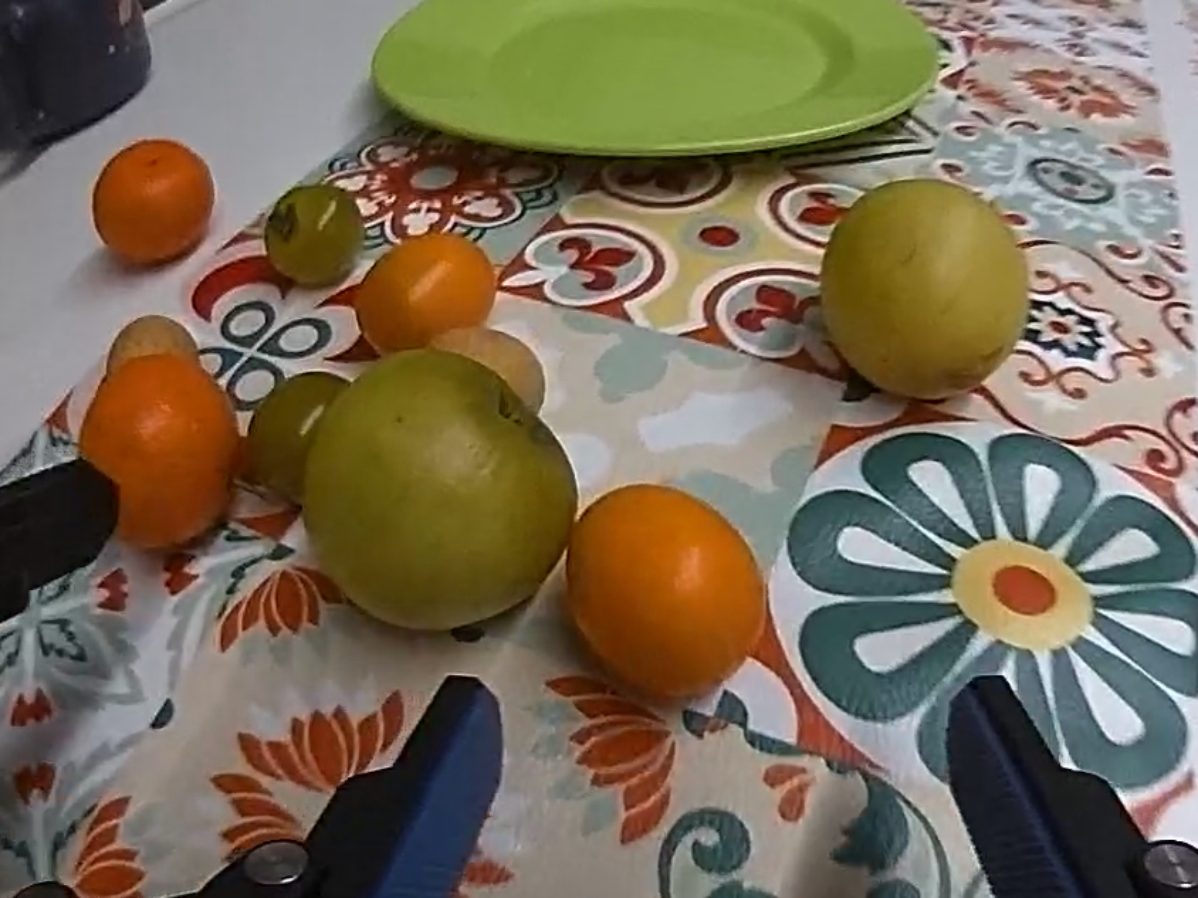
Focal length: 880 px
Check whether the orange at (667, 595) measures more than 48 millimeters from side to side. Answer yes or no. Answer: no
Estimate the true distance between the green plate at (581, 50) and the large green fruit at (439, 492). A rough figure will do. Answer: 258 millimeters
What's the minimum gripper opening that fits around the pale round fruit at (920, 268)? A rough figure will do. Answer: 44 millimeters
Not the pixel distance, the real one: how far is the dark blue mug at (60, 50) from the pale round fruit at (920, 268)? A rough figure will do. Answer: 380 millimeters
